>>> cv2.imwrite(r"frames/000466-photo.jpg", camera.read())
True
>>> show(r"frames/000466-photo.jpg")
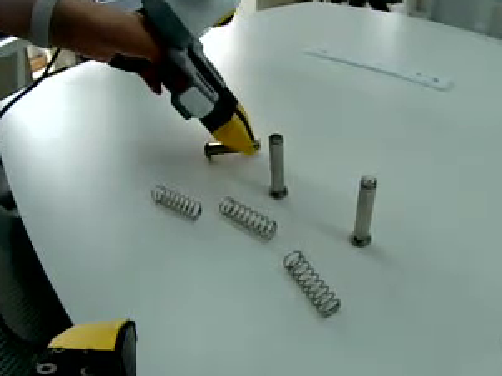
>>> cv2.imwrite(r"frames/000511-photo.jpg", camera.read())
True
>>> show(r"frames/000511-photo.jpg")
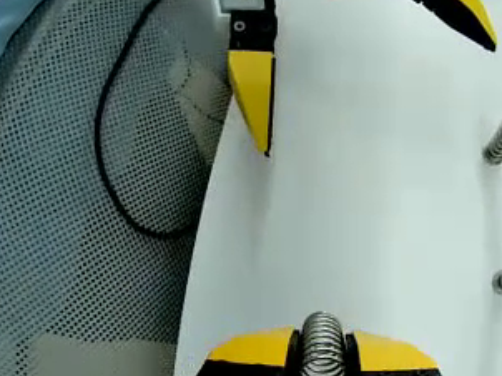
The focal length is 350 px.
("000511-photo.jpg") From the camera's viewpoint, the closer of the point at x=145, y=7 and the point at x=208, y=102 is the point at x=145, y=7.
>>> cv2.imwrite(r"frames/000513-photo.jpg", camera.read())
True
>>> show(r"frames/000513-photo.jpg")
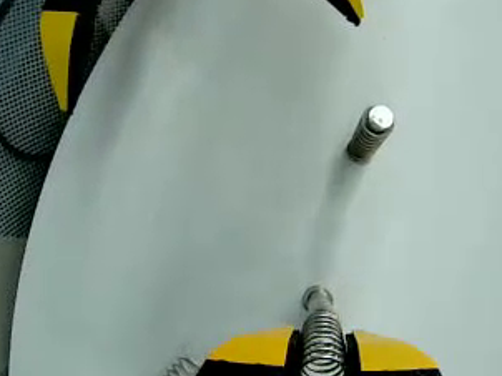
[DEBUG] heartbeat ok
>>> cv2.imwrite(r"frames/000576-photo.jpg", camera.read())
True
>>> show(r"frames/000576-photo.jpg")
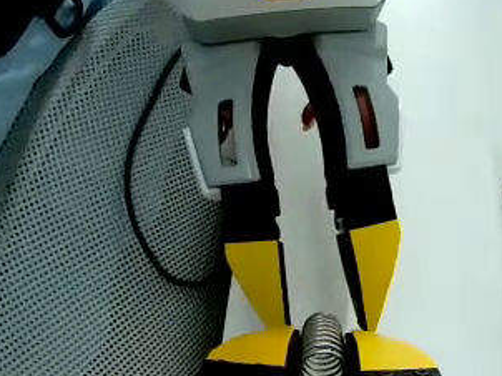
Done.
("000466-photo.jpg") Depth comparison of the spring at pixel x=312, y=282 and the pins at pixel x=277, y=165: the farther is the pins.
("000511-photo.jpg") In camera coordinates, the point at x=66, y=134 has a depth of 217 mm.
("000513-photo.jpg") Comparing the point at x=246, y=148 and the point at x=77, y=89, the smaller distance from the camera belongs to the point at x=77, y=89.
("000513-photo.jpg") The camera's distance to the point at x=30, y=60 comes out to 225 mm.
